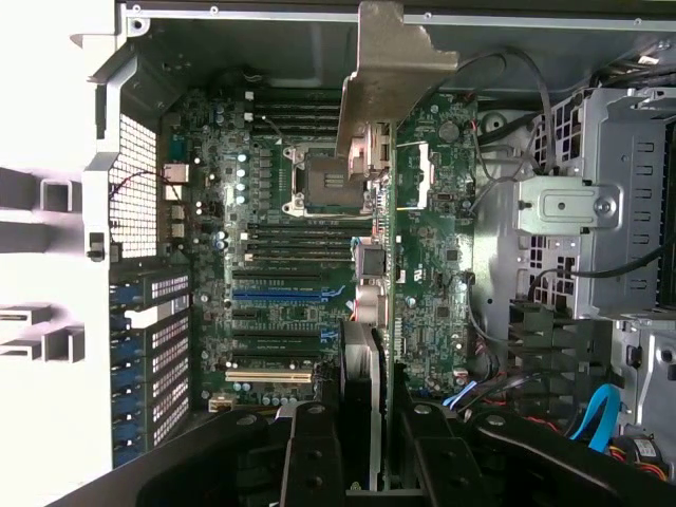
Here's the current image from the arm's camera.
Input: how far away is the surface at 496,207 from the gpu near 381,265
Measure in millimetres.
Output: about 331 millimetres
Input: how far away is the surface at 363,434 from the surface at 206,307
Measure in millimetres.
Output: about 336 millimetres
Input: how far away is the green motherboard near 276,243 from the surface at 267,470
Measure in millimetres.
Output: about 330 millimetres
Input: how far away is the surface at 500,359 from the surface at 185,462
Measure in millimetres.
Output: about 404 millimetres
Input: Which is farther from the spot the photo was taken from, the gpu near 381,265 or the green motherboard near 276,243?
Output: the green motherboard
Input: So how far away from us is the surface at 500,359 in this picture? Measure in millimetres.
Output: about 430 millimetres
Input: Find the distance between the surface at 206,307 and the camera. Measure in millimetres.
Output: about 425 millimetres
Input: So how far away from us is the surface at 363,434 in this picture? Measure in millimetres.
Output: about 120 millimetres
